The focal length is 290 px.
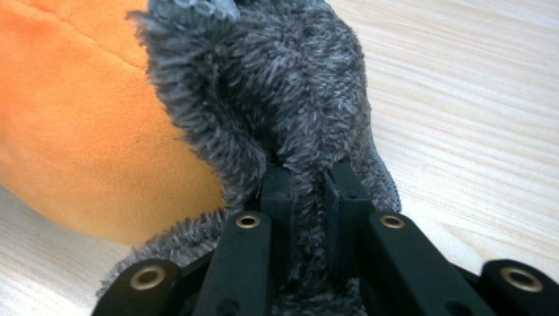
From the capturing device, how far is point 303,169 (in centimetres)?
9.2

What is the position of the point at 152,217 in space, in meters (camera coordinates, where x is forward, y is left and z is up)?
(0.098, 0.043, -0.021)

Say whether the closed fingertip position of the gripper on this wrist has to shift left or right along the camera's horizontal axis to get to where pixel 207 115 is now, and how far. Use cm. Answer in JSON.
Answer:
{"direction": "left", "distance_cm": 2.8}

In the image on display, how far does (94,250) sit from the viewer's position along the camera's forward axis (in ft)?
0.482

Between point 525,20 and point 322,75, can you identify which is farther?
point 525,20

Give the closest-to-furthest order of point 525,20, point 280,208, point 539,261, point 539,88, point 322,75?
1. point 280,208
2. point 322,75
3. point 539,261
4. point 539,88
5. point 525,20

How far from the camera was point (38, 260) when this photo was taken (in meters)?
0.144

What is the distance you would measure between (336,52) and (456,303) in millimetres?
92

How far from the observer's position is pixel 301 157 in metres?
0.092

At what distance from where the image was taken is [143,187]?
93 millimetres

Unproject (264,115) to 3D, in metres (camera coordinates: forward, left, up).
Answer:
(0.090, 0.005, 0.013)

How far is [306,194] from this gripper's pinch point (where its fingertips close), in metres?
0.021

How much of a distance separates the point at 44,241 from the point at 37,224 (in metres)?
0.011

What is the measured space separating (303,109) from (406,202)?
0.107 meters

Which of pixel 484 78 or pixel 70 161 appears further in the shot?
pixel 484 78

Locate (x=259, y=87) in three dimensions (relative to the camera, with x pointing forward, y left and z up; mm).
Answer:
(86, 6, 21)

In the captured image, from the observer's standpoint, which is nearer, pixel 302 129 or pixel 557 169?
pixel 302 129

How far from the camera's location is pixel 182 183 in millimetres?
94

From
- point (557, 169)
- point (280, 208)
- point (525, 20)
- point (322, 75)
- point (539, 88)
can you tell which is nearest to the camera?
point (280, 208)

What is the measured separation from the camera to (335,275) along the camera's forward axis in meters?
0.082

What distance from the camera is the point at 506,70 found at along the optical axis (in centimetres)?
22.3

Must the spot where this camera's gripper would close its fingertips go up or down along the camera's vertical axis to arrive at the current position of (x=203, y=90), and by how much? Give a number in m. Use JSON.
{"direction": "up", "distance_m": 0.025}

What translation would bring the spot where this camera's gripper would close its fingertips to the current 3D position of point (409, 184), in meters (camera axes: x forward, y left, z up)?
(0.058, -0.069, -0.010)

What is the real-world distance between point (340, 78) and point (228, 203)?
0.061 m

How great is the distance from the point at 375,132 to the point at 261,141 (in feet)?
0.390

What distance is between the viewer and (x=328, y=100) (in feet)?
0.330

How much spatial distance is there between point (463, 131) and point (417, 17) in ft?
0.404
